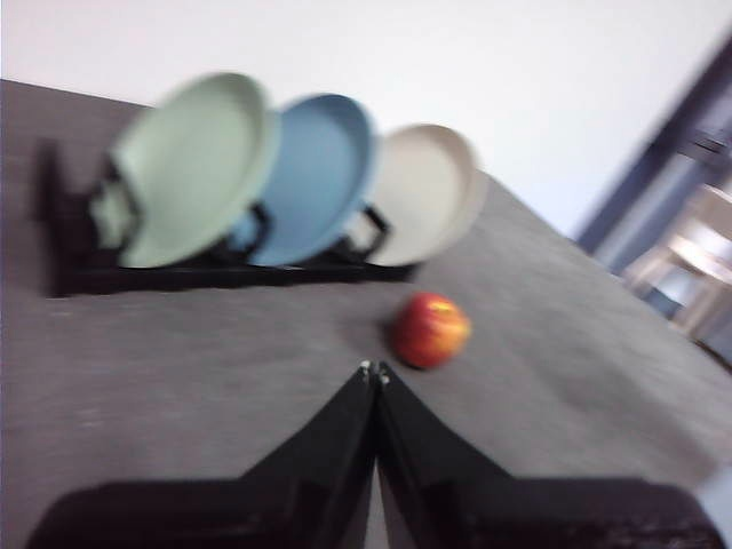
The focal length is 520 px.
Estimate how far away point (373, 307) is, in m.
0.598
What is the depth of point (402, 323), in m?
0.529
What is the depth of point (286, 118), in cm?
56.7
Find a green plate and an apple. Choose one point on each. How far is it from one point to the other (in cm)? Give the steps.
Green plate: at (195, 165), depth ≈ 50.0 cm
Apple: at (431, 329), depth ≈ 50.9 cm
Offset in the image plane ≈ 27.9 cm
Depth offset = 50.9 − 50.0 = 0.9 cm
Straight-line distance = √(offset in the image plane² + depth offset²) = √(27.9² + 0.9²) = 27.9 cm
